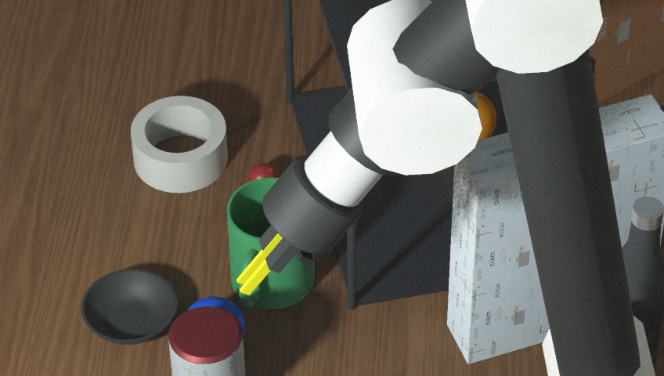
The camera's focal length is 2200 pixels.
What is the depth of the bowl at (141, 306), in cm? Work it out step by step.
Actual span ≈ 10.1 cm
Edge pixels: (81, 306), (176, 306)
Apparent span = 176 - 81 = 95 px
Distance from the camera = focal length × actual span / apparent span = 2200 × 10.1 / 95 = 233.9 cm
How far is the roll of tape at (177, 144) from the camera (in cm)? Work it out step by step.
Actual span ≈ 10.5 cm
Edge pixels: (132, 147), (226, 141)
Apparent span = √((226 - 132)² + (147 - 141)²) = 94 px
Distance from the camera = focal length × actual span / apparent span = 2200 × 10.5 / 94 = 245.7 cm
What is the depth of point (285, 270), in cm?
230.9
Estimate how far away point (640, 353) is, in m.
2.113
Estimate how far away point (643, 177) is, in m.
2.179
